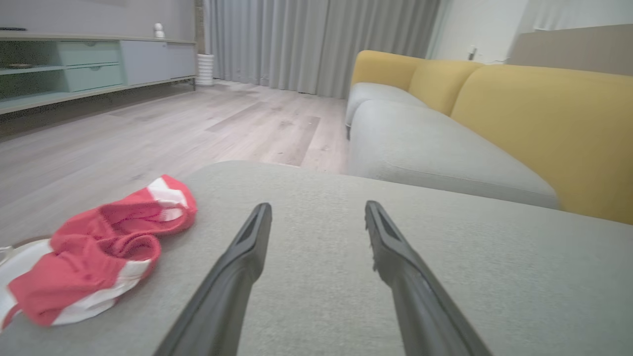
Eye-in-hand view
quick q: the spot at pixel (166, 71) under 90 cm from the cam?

no

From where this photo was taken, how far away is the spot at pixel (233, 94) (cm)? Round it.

about 287 cm

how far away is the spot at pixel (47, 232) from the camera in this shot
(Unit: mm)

about 705 mm

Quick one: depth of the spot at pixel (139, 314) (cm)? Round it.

about 20 cm

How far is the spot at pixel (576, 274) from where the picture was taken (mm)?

about 288 mm

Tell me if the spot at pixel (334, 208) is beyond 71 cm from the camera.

no

